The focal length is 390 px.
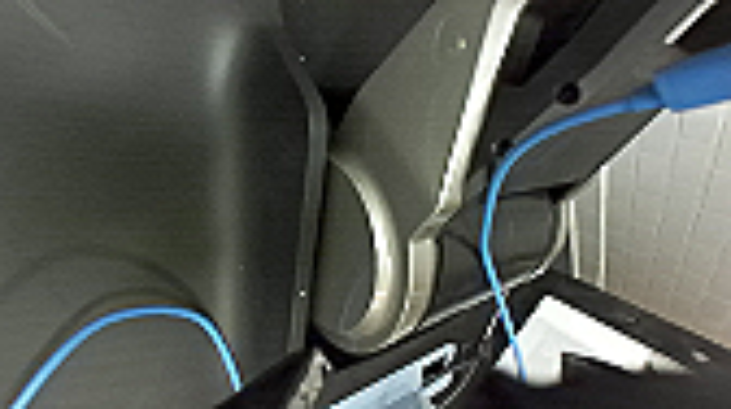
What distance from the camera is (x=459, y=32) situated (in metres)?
0.158

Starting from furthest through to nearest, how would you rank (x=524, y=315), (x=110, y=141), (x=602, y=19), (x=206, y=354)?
(x=524, y=315), (x=206, y=354), (x=110, y=141), (x=602, y=19)

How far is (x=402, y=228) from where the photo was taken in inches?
7.17

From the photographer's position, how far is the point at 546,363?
77.9 cm

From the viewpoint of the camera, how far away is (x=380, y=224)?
0.186 m

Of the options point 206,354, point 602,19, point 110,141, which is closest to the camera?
point 602,19

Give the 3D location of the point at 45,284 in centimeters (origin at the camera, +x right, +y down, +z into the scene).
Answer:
(-13.7, 3.0, 16.9)

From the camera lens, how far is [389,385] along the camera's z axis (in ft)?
1.129

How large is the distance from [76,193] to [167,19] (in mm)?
86

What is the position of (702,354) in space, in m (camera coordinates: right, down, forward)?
(0.599, 0.244, 0.679)

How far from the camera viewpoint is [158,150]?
18.4cm

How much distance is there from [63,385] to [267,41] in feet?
0.617

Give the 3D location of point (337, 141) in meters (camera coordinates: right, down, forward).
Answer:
(-0.012, -0.038, 0.202)

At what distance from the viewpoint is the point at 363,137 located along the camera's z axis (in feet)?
0.626

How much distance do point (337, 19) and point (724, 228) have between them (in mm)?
1294

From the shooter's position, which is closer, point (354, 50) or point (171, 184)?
point (171, 184)

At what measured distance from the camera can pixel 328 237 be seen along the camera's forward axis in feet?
0.696

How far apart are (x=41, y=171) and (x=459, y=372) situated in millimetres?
398

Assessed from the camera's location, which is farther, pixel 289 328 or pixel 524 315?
pixel 524 315

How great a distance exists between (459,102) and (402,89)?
2.9 cm

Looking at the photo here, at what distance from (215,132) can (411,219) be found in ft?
0.353

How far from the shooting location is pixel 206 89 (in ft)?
0.621

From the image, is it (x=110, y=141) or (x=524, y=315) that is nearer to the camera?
(x=110, y=141)
